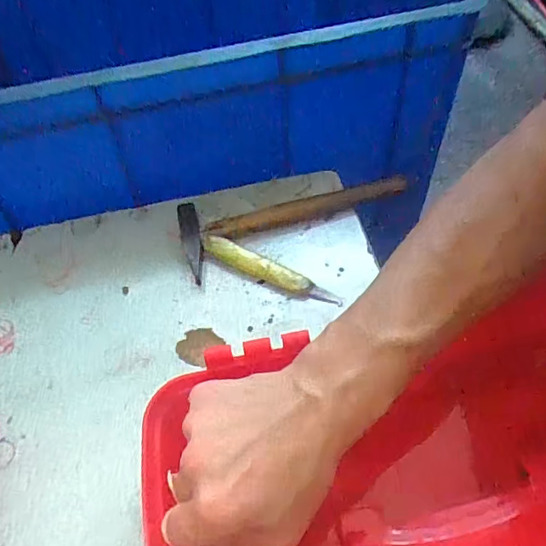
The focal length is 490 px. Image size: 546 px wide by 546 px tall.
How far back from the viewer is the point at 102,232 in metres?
0.50

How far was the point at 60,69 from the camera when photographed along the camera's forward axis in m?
0.56

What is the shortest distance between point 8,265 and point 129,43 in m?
0.26

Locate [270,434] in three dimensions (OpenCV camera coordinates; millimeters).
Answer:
(-1, 82, 250)

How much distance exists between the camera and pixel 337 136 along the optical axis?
0.64 metres

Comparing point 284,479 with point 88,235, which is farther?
point 88,235

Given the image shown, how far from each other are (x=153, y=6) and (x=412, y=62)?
0.893 feet

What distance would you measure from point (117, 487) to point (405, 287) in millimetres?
242

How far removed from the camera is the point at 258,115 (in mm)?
548

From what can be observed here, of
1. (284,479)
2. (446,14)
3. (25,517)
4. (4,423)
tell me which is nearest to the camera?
(284,479)

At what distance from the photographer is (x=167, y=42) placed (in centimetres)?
48.9

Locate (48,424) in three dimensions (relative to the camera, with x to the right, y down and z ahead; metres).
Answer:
(-0.173, 0.117, 0.377)

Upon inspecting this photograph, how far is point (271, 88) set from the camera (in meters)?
0.50

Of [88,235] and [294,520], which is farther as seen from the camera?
[88,235]

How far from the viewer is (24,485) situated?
1.147ft

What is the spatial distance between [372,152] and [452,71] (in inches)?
5.99

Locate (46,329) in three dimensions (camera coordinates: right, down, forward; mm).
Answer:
(-200, 50, 430)

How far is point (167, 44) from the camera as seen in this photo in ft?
1.63

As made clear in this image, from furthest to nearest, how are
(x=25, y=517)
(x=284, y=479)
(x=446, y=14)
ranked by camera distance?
(x=446, y=14), (x=25, y=517), (x=284, y=479)

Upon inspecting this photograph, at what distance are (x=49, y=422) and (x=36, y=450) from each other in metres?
0.02

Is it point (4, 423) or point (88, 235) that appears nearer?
point (4, 423)

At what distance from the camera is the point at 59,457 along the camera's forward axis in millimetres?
360

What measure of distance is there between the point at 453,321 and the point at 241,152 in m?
0.40
